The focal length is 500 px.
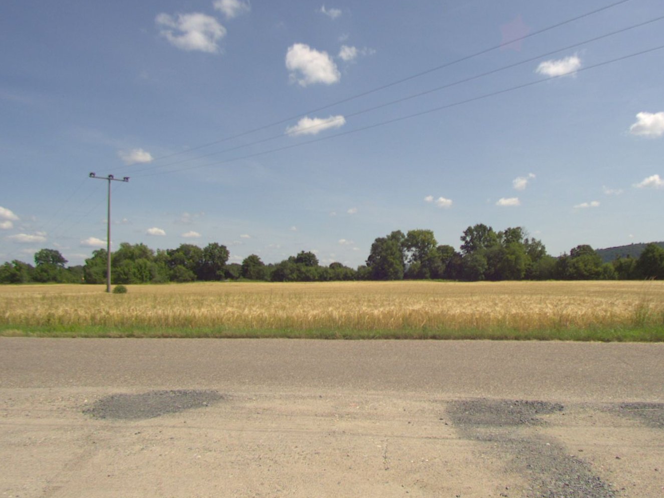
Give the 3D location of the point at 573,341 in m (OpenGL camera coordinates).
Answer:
(4.88, -1.81, -9.70)

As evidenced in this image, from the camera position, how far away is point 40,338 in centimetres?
1216

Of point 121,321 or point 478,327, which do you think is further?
point 121,321

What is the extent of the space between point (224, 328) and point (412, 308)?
4.63m

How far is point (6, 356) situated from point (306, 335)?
551cm

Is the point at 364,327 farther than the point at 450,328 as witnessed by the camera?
Yes

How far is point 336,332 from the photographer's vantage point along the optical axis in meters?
11.0

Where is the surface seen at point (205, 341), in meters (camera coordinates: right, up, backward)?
(-2.68, -1.92, -10.84)

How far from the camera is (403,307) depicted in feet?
41.5

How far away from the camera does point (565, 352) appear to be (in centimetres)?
814

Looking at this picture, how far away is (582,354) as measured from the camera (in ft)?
26.2

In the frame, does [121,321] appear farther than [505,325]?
Yes

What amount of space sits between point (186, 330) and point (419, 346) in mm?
5805

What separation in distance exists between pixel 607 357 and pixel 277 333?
22.3ft

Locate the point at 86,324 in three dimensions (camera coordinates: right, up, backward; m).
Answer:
(-6.48, -1.97, -13.77)

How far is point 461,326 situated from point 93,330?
8.80 m

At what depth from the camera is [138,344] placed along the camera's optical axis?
10507mm

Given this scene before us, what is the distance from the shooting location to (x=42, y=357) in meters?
9.12

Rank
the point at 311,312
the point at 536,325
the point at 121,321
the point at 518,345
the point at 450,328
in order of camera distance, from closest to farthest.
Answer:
the point at 518,345, the point at 450,328, the point at 536,325, the point at 311,312, the point at 121,321

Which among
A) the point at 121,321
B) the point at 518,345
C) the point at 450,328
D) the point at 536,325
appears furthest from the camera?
the point at 121,321

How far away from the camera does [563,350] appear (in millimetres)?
8469

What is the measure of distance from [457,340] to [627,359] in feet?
11.2

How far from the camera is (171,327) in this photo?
13.5 metres
